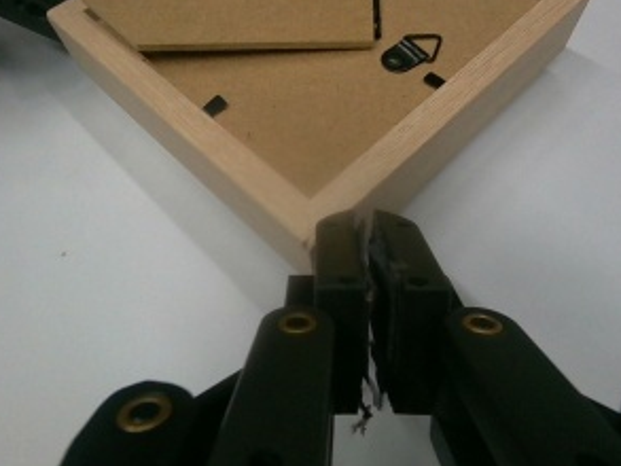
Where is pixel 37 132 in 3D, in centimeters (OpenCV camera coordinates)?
(-9.5, -3.5, 16.0)

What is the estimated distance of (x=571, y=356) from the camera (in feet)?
0.37

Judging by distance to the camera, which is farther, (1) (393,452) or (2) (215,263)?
(2) (215,263)

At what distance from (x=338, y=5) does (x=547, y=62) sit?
73 millimetres

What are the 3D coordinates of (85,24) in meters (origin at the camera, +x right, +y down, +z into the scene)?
(-0.068, -0.063, 0.139)

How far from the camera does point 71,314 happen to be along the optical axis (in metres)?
0.13

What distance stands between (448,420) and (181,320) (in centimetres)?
7.7

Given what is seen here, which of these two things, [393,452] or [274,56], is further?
[274,56]

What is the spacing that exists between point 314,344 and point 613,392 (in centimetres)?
8.7

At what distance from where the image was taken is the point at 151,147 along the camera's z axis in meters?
0.15

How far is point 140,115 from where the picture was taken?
0.14 meters

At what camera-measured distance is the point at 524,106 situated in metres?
0.15

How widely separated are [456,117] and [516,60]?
0.03m

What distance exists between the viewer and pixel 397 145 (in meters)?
0.11

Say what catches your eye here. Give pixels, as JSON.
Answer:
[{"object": "black hanger", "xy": [410, 49]}]

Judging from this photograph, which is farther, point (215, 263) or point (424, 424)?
point (215, 263)

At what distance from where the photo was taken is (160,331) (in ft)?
0.40

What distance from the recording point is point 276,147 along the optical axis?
0.382ft
